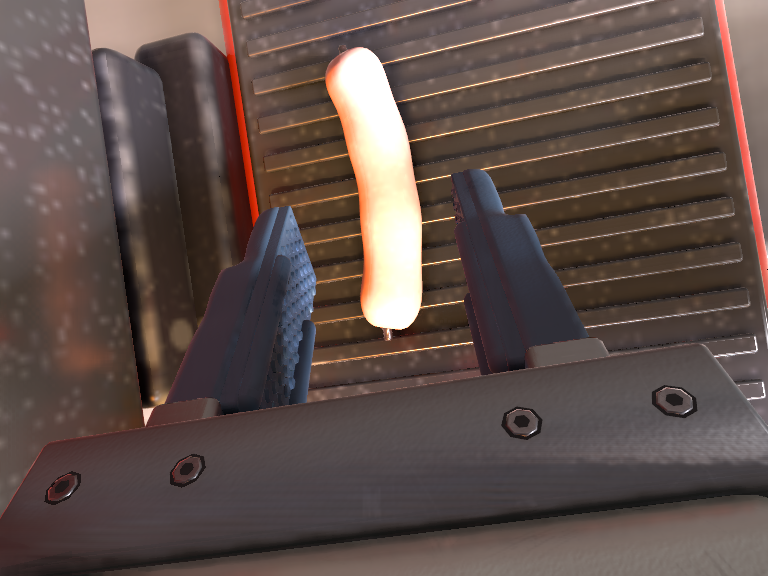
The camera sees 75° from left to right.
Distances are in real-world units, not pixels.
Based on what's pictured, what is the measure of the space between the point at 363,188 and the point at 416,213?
0.92 inches

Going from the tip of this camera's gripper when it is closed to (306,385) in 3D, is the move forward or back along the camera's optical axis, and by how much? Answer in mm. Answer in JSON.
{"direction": "back", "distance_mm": 31}

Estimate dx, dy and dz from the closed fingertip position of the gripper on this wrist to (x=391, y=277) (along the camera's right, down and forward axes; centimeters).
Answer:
(0.4, 1.4, 3.9)

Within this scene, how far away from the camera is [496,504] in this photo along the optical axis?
5.3 cm

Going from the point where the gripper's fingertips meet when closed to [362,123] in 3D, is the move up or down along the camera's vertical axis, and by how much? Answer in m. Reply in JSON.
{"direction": "up", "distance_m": 0.046}

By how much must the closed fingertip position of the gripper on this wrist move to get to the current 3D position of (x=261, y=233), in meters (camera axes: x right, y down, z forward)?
(-0.031, 0.003, -0.018)

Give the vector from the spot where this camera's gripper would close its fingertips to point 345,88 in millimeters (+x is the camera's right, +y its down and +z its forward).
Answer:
(-14, -61, 44)

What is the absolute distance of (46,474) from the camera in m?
0.069

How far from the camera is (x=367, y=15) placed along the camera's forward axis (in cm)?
21.8

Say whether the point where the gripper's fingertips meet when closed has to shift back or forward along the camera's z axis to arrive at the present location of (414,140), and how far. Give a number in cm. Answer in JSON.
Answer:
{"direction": "forward", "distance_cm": 6.3}

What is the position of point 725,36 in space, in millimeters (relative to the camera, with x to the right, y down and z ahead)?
(142, -105, 207)

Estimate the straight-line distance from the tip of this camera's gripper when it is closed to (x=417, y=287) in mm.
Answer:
50

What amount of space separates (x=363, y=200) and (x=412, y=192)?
20 mm

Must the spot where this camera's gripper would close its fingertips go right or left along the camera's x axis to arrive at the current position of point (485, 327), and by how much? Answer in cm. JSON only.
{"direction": "right", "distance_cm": 2.0}

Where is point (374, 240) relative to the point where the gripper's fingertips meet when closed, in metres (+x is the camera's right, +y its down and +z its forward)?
(-0.002, -0.001, 0.042)

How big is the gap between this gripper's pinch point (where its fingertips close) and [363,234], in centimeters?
4.8

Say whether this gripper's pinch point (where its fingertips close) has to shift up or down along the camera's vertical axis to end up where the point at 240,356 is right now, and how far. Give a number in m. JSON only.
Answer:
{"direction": "down", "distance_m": 0.031}

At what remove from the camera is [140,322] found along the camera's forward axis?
0.646ft

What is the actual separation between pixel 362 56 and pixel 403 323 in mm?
107

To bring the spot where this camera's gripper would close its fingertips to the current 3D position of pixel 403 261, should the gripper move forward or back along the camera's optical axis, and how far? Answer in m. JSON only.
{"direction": "forward", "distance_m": 0.041}
